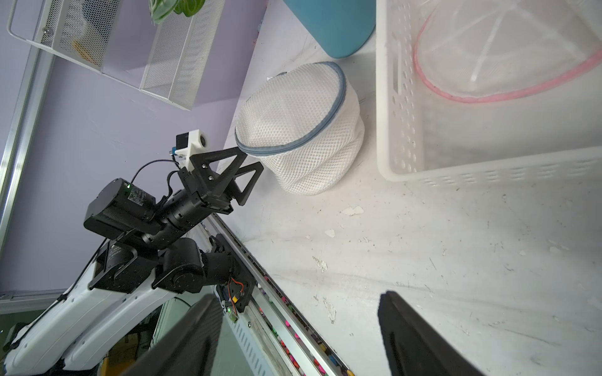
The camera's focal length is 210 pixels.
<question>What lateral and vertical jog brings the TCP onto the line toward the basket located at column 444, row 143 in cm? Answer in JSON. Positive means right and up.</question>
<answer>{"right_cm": 15.9, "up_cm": 2.1}</answer>
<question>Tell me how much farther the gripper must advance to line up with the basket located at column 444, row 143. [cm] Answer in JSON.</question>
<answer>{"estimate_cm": 16.5}</answer>
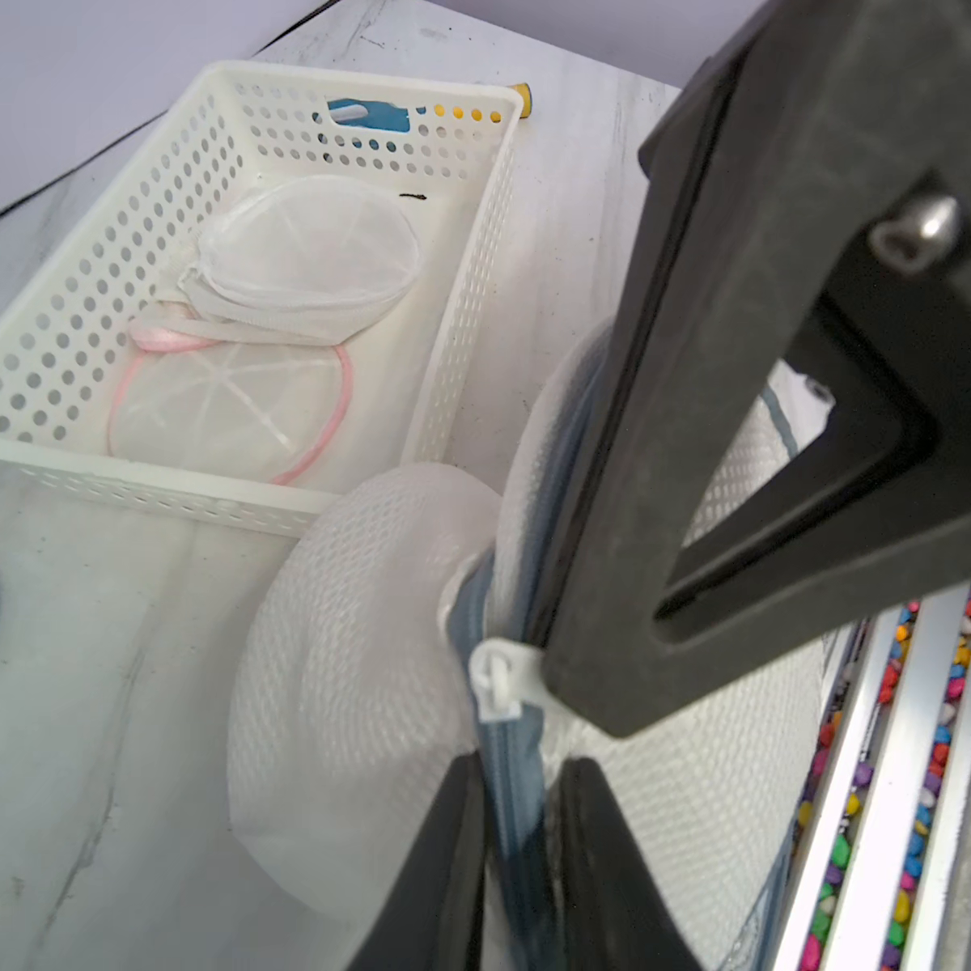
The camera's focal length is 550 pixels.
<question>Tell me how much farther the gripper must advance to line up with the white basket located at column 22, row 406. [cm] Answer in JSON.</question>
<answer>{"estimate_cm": 24.1}</answer>
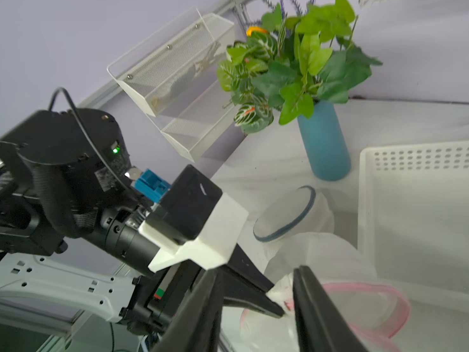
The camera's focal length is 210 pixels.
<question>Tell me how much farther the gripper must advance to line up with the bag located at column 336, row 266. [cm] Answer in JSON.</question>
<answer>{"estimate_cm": 6.9}</answer>
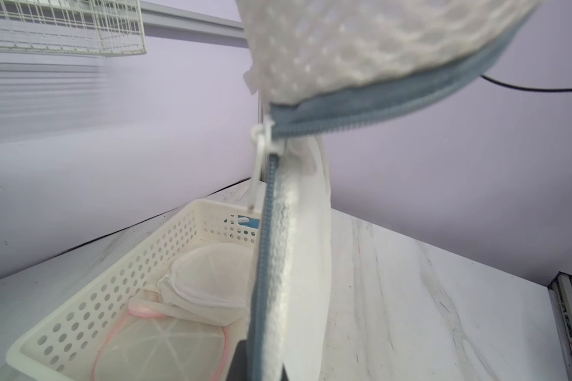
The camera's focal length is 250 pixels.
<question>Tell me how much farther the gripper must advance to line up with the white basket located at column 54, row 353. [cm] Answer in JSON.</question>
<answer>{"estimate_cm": 11.2}</answer>
